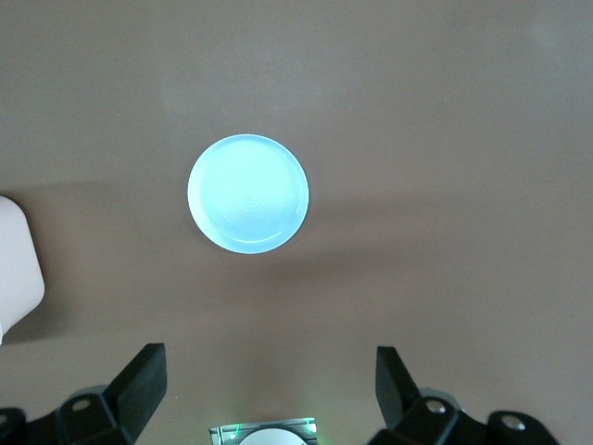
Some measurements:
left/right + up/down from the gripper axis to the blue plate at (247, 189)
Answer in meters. 0.065 m left, 0.067 m up
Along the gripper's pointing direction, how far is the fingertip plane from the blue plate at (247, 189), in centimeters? about 40.6 cm
